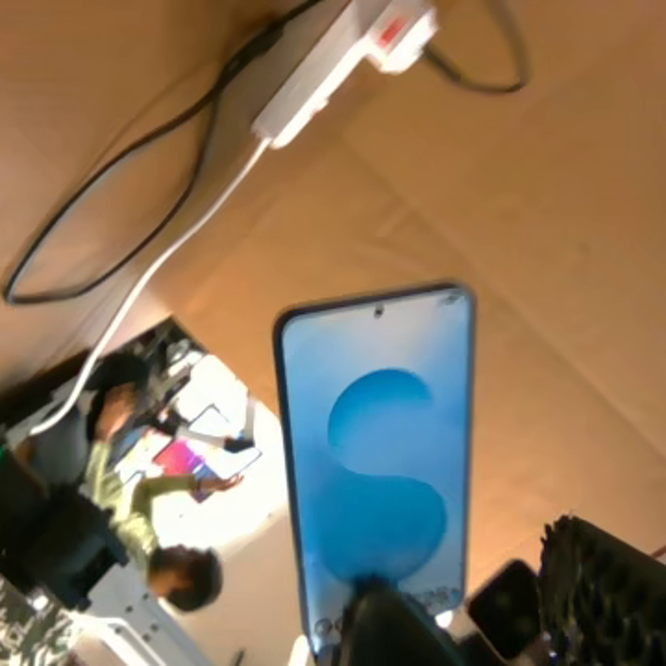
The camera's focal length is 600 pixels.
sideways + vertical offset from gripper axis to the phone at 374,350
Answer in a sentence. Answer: The alignment correction needed for the phone at 374,350 in the tool frame is 0.044 meters right and 0.032 meters down.
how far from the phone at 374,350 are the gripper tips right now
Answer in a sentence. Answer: The phone at 374,350 is located 0.139 meters from the end effector's fingertips.
